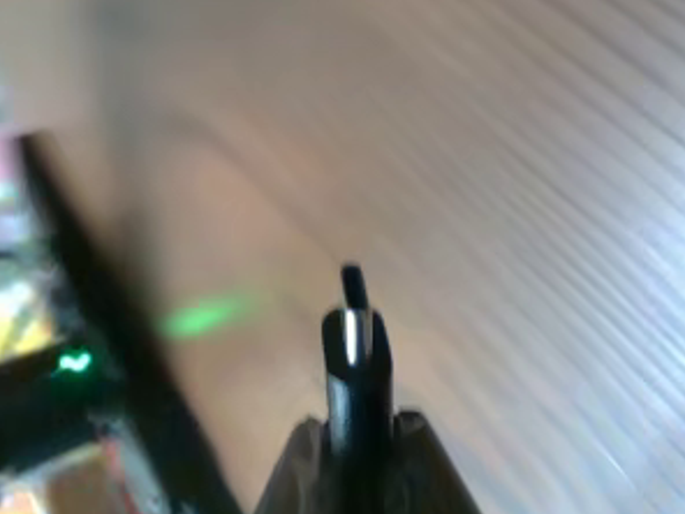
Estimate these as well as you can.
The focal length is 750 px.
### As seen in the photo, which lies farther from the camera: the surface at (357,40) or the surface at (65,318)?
The surface at (65,318).

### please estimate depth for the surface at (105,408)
16.3 in.

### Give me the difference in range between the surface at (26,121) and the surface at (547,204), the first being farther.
15.9 in.

